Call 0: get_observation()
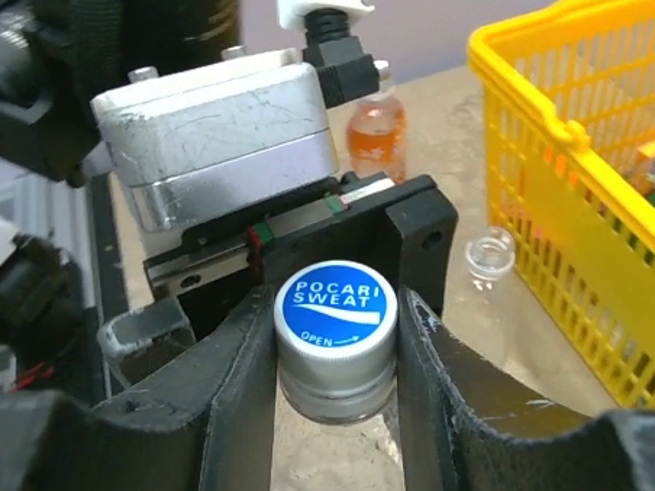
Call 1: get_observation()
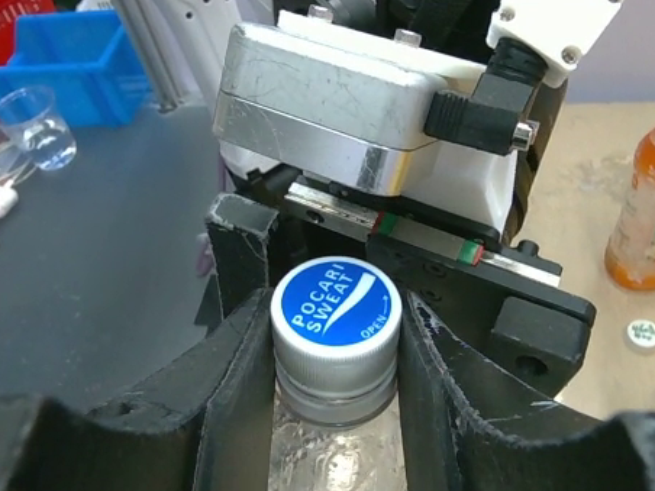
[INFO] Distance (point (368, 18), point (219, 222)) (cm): 12.5
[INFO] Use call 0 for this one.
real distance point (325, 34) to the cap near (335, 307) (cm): 6.0
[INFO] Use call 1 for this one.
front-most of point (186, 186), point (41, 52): point (186, 186)
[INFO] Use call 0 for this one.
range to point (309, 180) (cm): 11.4
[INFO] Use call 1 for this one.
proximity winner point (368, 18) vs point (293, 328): point (293, 328)
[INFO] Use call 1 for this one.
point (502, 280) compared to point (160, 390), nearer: point (160, 390)
